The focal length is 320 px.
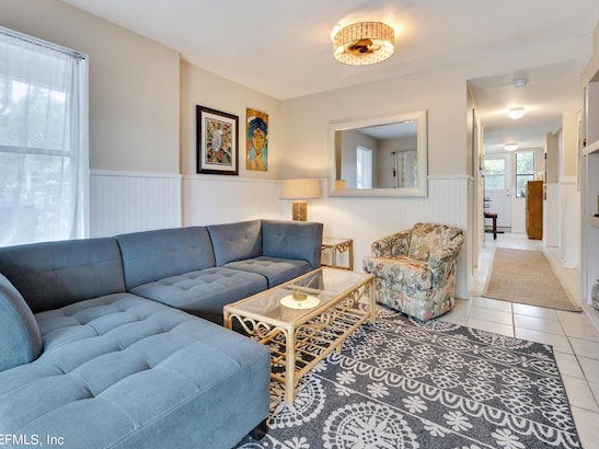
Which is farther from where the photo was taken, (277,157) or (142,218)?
(277,157)

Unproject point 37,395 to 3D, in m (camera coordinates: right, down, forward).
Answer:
(-0.81, 0.53, 0.99)

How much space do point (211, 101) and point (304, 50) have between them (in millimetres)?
1148

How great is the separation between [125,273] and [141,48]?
6.15ft

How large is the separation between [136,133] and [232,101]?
1.36 m

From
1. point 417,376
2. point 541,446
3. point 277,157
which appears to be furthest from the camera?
point 277,157

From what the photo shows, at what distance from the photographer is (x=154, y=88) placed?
2.82 m

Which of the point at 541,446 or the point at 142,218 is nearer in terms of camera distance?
the point at 541,446

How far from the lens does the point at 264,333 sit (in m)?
2.39

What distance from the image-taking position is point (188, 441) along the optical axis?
3.50ft

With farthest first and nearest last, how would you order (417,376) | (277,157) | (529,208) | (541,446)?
(529,208) > (277,157) > (417,376) > (541,446)

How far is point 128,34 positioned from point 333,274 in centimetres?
258

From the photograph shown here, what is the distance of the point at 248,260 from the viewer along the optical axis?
320 cm

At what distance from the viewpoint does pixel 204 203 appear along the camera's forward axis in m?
3.40

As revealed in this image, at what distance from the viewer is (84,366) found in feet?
3.85

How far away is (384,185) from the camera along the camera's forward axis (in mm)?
3717

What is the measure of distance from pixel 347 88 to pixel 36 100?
3056 mm

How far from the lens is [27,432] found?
0.85 meters

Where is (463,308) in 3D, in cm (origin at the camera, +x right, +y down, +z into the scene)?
(155, 79, 308)

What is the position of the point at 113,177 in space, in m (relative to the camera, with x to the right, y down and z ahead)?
(-1.48, -0.37, 2.54)

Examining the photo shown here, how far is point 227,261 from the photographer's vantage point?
119 inches

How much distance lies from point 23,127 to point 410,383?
2.79 metres

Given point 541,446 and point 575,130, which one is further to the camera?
point 575,130
